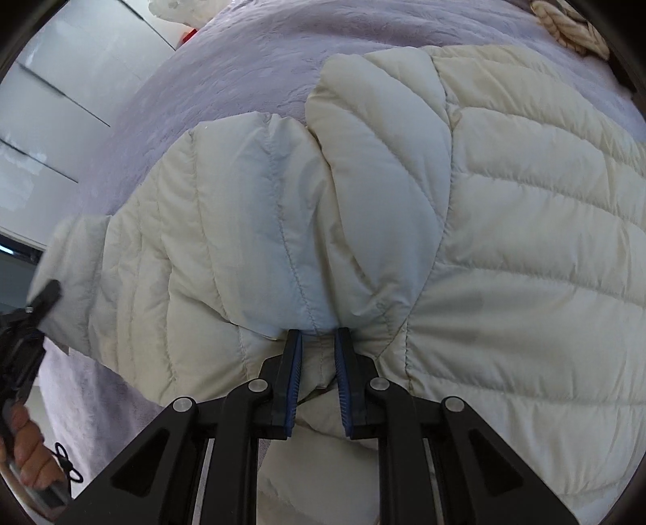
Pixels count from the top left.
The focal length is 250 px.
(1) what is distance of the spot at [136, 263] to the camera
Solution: 14.5 cm
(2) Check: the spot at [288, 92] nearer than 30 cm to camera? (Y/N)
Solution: Y
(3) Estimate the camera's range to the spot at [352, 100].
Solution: 8.9 cm
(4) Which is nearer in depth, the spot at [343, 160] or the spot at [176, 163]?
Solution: The spot at [343, 160]
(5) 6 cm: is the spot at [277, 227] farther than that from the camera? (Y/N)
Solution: Y
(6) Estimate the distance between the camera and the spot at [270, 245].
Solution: 9.5 cm
